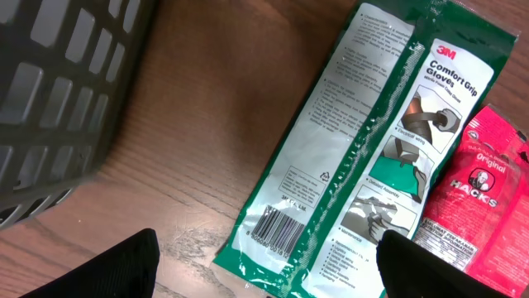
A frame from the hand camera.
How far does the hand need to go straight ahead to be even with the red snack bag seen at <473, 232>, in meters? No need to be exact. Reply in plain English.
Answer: The remaining forward travel before the fingers are even with the red snack bag seen at <473, 232> is 0.09 m.
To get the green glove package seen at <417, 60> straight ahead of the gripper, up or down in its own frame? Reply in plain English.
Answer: To aim directly at the green glove package seen at <417, 60>, the end effector must shift, in its own frame, up.
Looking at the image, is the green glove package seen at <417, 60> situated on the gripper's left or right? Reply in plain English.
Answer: The lateral correction needed for the green glove package seen at <417, 60> is to the right.
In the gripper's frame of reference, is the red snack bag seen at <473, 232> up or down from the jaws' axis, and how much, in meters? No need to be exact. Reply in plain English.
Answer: For the arm to point straight at the red snack bag seen at <473, 232>, its up/down shift in the gripper's frame is 0.08 m down.
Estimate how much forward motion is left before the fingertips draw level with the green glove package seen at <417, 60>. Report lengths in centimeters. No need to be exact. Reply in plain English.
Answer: The approach-axis offset between the TCP and the green glove package seen at <417, 60> is 16 cm.
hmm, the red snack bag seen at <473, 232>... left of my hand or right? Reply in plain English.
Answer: To line up with the red snack bag seen at <473, 232>, the gripper must shift right.
